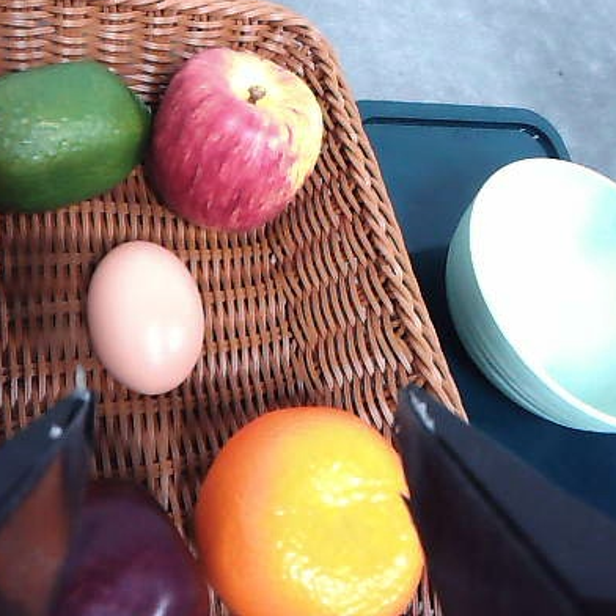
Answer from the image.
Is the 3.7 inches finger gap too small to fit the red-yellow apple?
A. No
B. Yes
A
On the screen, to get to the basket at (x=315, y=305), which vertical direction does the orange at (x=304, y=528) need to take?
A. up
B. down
A
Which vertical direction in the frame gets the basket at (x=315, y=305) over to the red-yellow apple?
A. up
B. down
A
